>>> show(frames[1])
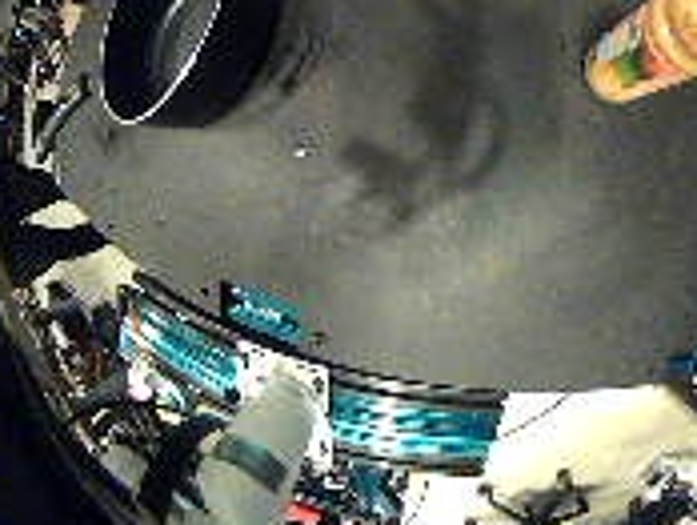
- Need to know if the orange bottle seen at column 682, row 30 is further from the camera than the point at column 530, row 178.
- No
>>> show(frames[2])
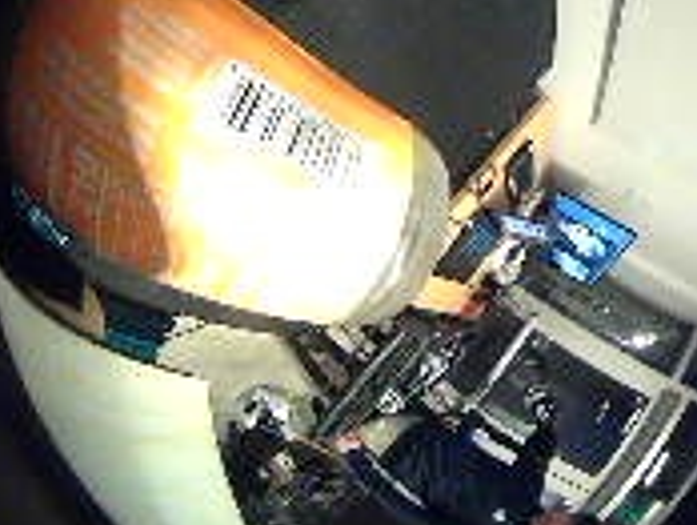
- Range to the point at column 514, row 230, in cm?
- Roughly 93.0 centimeters.
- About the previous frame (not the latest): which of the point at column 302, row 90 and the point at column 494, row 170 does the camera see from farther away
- The point at column 302, row 90 is farther.
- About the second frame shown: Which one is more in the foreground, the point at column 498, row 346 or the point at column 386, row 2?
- Going with the point at column 386, row 2.
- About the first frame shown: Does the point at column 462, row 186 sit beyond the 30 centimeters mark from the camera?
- No
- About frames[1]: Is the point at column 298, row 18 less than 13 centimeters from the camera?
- No
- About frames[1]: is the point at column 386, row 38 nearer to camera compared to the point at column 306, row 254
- Yes
